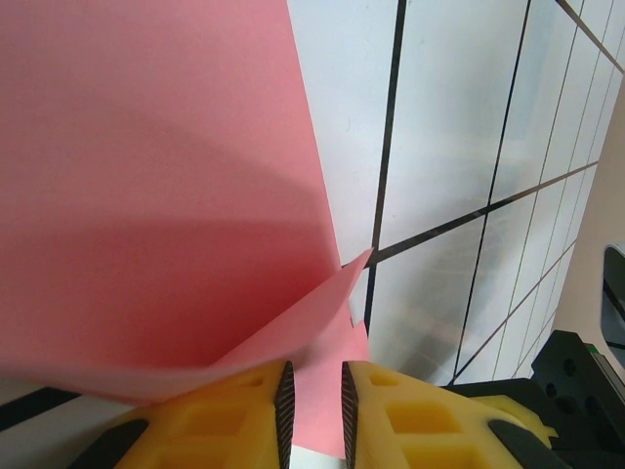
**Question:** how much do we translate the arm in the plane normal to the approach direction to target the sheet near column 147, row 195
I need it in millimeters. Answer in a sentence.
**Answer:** The move is 26 mm left and 52 mm up.

